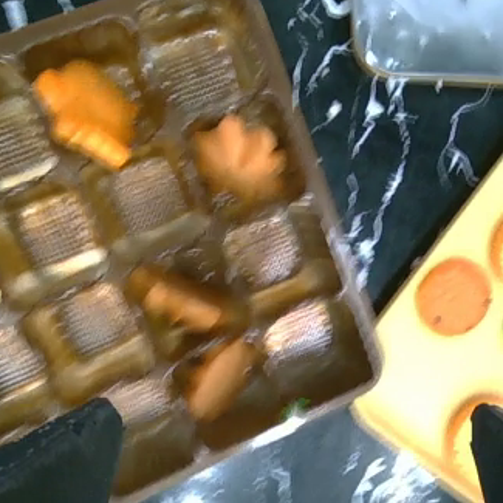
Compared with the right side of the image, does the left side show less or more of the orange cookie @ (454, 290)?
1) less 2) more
1) less
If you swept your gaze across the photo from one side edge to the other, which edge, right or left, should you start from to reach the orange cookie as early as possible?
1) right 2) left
1) right
